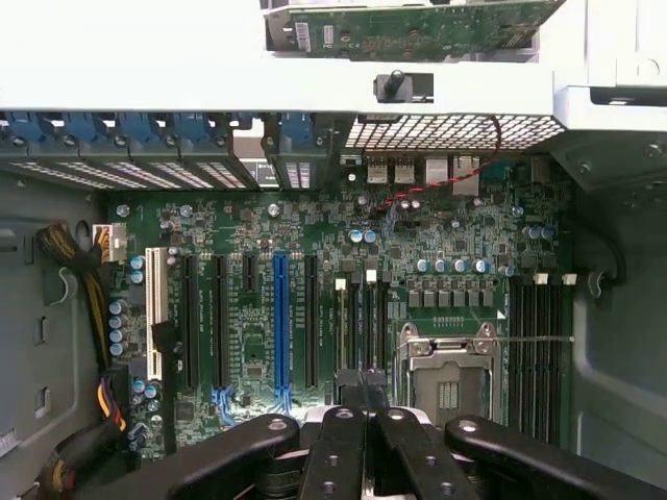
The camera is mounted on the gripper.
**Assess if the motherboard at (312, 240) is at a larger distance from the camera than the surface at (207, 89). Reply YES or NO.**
YES

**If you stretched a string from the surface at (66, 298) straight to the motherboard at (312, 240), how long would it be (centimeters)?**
15.0 centimeters or so.

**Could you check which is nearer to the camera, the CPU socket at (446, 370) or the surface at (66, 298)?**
The surface at (66, 298) is the nearer one.

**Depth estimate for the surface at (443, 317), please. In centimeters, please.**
Estimated at 28.7 centimeters.

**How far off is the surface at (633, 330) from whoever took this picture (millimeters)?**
I'd say 245 millimeters.

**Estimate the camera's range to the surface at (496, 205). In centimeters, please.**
Maybe 28.8 centimeters.

